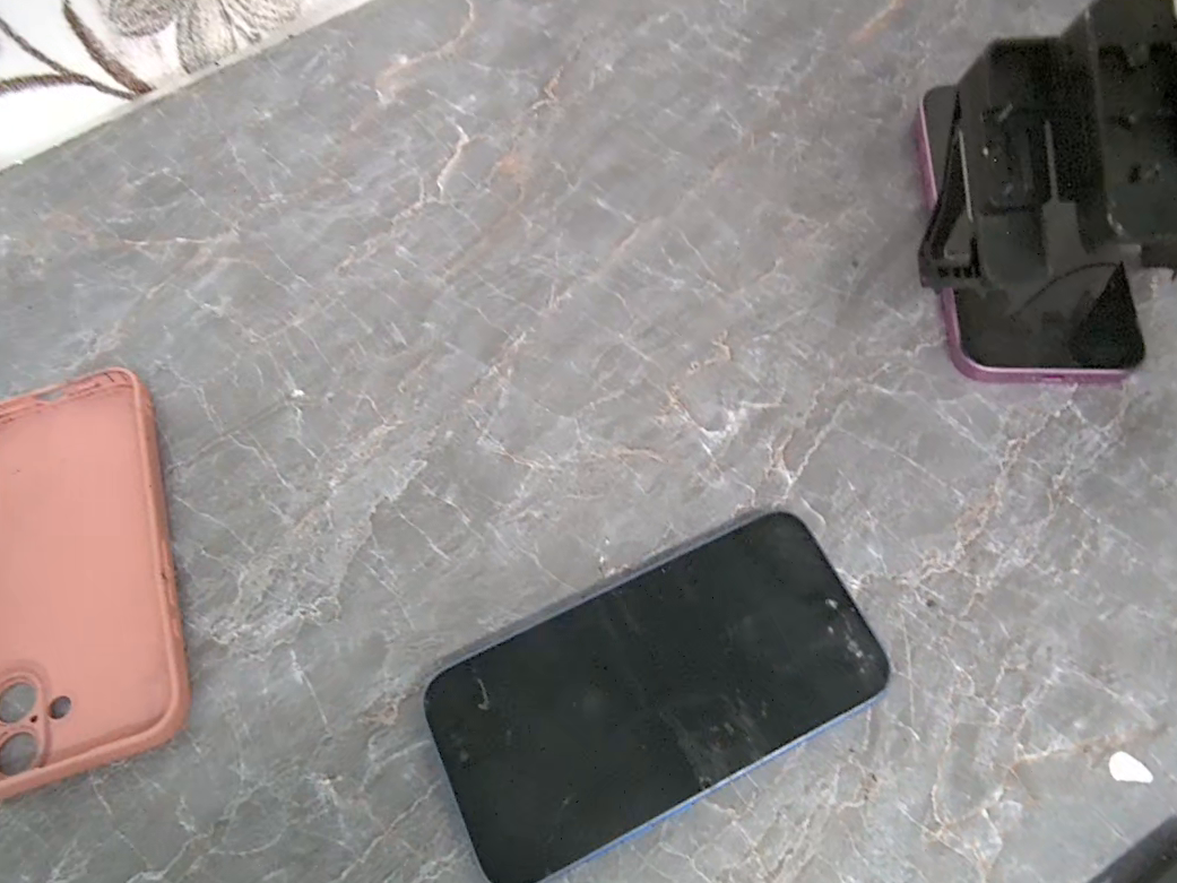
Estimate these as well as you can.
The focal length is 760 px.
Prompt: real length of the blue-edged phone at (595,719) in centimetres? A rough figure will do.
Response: 14 centimetres

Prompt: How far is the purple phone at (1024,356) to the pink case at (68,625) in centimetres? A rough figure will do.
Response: 37 centimetres

